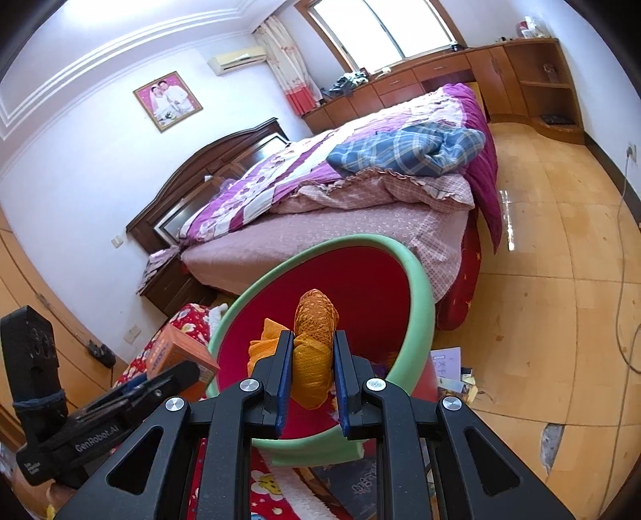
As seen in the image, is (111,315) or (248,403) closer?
(248,403)

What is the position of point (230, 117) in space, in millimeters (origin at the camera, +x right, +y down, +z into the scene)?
(-950, -1753, 2261)

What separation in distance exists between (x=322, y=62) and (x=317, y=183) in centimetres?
307.0

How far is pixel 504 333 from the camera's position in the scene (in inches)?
22.73

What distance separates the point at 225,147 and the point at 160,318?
6.005 ft

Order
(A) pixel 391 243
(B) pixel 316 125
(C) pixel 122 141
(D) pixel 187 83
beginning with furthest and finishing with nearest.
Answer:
1. (B) pixel 316 125
2. (D) pixel 187 83
3. (C) pixel 122 141
4. (A) pixel 391 243

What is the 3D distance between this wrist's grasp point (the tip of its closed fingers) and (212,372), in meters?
0.097

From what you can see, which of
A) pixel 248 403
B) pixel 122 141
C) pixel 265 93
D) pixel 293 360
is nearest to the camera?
pixel 248 403

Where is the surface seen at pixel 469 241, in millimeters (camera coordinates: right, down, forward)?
(406, -87, 560)

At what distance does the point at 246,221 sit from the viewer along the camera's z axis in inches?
45.12

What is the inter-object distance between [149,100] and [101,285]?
6.090 ft

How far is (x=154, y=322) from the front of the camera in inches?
73.87

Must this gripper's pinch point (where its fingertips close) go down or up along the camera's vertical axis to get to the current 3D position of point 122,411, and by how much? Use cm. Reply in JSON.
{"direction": "down", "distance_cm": 3.5}

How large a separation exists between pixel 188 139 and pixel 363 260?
8.342 ft

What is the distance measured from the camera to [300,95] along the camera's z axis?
8.760 ft

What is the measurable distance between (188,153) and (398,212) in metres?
2.340

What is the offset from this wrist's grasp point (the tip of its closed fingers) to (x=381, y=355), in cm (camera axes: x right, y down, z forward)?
(11.1, 10.1, 26.4)

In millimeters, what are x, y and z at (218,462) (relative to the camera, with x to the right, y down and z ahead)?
(-23, 44, 42)

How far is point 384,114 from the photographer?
4.460ft

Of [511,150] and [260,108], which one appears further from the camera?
[260,108]

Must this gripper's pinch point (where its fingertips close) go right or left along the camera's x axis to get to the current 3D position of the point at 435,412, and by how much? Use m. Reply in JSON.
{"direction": "right", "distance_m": 0.038}

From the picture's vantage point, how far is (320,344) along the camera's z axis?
0.105 m

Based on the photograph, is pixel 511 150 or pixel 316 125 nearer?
pixel 511 150

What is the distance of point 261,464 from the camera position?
0.187 m

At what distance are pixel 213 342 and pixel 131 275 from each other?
81.98 inches

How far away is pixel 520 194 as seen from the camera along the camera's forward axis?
899 millimetres

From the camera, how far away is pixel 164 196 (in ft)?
6.138
